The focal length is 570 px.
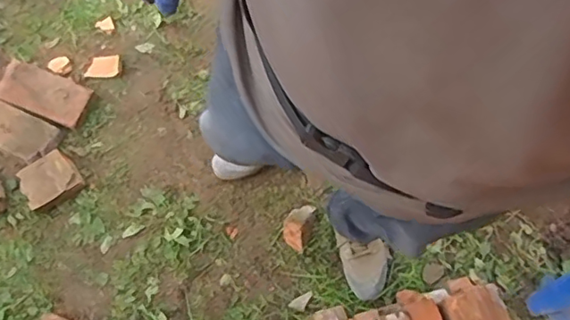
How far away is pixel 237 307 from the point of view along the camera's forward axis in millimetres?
1446

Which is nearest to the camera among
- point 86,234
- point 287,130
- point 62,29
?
point 287,130

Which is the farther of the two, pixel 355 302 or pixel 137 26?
pixel 137 26

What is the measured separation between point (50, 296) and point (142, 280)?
0.250m

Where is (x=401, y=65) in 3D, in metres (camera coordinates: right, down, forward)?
(0.067, -0.054, 0.326)

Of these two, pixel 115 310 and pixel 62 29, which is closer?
pixel 115 310

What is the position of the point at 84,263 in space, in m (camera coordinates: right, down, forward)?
(-0.533, 0.274, 1.511)

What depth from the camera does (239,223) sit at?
1.503 meters

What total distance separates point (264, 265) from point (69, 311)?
52.1 cm

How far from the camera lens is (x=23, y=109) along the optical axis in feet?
5.110

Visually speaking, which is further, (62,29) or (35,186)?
(62,29)

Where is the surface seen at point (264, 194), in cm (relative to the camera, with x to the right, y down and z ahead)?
(-5.4, 9.2, 151.9)

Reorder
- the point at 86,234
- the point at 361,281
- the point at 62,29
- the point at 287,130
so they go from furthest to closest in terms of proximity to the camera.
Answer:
the point at 62,29 > the point at 86,234 > the point at 361,281 > the point at 287,130

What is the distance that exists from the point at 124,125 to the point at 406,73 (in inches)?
53.58

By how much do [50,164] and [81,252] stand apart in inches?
9.83

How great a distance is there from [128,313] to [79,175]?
38.8 cm

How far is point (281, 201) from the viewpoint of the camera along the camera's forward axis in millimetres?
1508

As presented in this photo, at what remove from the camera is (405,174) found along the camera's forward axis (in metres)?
0.415

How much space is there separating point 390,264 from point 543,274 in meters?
0.401

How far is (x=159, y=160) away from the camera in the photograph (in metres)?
1.574

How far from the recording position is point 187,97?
1607 millimetres

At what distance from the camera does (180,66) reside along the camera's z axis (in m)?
1.620

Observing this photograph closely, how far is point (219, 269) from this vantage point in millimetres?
1474
